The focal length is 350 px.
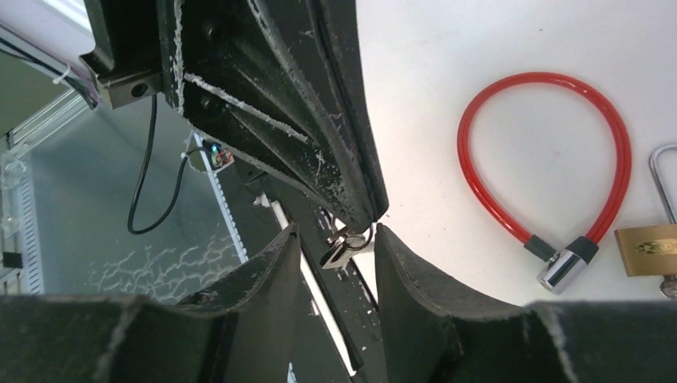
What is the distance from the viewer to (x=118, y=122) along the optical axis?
61.5 cm

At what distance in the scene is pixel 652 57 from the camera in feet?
1.24

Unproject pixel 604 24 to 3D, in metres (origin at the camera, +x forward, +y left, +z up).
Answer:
(0.405, -0.314, 0.199)

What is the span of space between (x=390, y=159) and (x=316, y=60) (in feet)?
1.15

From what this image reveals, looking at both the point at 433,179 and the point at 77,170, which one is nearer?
the point at 433,179

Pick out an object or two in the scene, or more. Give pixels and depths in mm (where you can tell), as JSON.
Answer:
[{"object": "red cable lock", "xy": [614, 136]}, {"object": "small silver key", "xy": [345, 246], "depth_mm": 134}]

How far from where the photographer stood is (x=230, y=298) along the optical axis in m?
0.07

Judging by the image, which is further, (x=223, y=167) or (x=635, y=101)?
(x=223, y=167)

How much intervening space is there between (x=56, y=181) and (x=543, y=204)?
778 mm

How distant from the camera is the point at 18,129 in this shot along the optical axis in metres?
0.70

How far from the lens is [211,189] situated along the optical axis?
0.50m

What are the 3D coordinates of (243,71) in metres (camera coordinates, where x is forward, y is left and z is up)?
(0.113, 0.032, 0.040)

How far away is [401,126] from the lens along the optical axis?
44.6 cm

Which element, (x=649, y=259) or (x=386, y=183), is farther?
(x=386, y=183)

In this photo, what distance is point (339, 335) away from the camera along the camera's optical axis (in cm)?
38.8

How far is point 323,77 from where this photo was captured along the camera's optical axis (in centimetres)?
9.7

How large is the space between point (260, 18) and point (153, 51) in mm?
52

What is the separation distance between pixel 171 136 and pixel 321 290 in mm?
363
